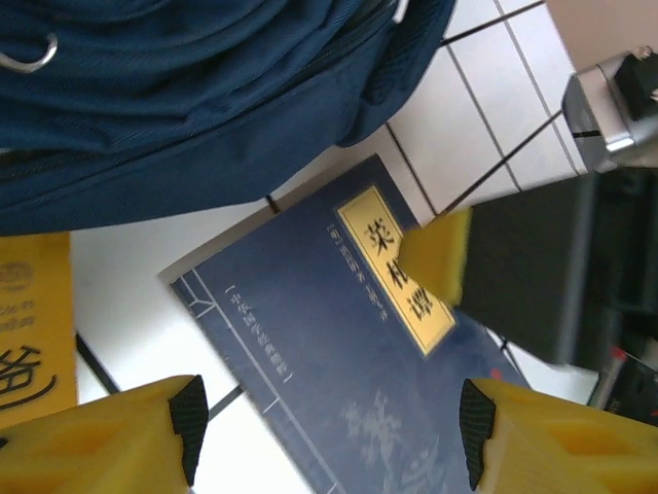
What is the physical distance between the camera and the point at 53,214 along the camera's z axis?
117 mm

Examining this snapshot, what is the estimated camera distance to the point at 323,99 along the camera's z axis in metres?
0.14

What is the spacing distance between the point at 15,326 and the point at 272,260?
3.85 inches

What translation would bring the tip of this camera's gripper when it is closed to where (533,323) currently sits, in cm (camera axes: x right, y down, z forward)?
(6.0, -1.2, 2.7)

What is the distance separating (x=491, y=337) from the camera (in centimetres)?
26.6

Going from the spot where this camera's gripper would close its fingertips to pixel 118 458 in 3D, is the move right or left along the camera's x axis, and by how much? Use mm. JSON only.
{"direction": "left", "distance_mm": 32}

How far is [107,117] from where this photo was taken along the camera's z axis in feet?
0.35

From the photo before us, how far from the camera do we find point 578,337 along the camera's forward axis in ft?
0.39

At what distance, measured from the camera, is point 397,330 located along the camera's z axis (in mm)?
222

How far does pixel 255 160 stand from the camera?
0.14m

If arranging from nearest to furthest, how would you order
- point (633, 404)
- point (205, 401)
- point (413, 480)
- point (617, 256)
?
point (205, 401) < point (617, 256) < point (413, 480) < point (633, 404)

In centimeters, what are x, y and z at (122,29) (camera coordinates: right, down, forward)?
(-5.0, -5.4, 9.9)

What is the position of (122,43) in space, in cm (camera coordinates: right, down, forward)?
(-5.0, -5.1, 9.9)

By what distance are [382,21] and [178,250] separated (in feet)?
0.40

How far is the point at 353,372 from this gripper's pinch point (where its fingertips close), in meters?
0.11

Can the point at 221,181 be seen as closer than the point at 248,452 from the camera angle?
Yes

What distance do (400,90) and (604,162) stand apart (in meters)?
0.10

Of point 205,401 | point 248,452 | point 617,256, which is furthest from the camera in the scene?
point 248,452

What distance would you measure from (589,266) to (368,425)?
133 millimetres

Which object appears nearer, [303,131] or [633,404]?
[303,131]

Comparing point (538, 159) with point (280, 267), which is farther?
point (538, 159)

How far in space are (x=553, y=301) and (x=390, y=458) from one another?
134mm

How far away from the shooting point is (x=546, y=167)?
13.84 inches

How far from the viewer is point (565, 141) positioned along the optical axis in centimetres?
38.0

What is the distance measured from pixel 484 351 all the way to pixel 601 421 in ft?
0.65

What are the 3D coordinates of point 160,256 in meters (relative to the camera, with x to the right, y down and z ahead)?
(-0.068, 0.003, 0.166)

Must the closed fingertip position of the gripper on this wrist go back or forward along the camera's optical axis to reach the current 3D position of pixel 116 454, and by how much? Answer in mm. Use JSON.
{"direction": "back", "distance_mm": 34}
